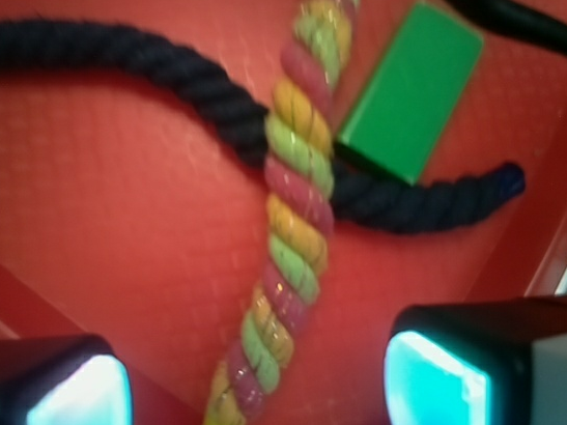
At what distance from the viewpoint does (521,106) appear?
0.132m

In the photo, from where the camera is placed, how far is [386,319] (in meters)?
0.119

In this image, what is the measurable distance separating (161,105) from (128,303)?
0.069 metres

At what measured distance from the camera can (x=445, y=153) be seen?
0.413ft

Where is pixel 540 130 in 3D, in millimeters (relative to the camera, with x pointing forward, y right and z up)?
(132, 100, 32)

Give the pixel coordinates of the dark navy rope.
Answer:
(98, 55)

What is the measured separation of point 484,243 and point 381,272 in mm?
40

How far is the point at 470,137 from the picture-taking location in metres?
0.128

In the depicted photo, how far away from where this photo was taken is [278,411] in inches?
4.44

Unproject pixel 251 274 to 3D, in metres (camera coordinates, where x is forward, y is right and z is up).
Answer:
(0.114, -0.011, -0.021)

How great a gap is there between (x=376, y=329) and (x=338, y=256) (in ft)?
0.094

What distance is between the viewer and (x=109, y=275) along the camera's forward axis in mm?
110

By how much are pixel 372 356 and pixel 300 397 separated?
0.029 m

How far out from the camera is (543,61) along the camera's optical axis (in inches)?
5.28

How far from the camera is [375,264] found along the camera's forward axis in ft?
0.389
